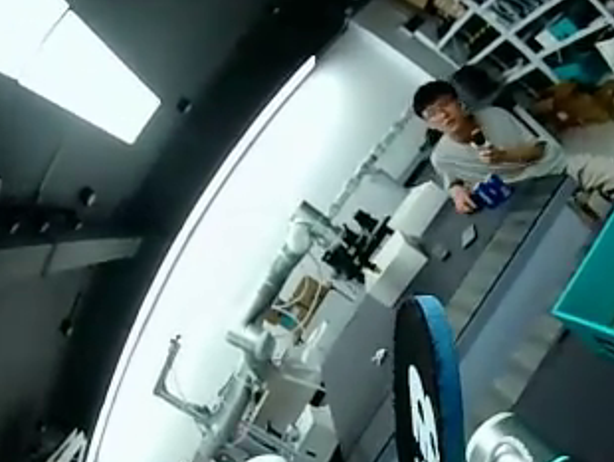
So how far away from us is point 315,437 in this picture (cm)? Leave out the unit. 252
So how far away from us is point 260,4 in this picture (cm)? Leave out the unit. 431
So how far away from us is point 306,435 in this picture (cm)? Leave out the unit. 254
So how far away from us is point 183,377 in this picture (cm)? Leave out the unit. 470
So how far away from us is point 141,155 in this picture (cm)? Leave out the unit. 452
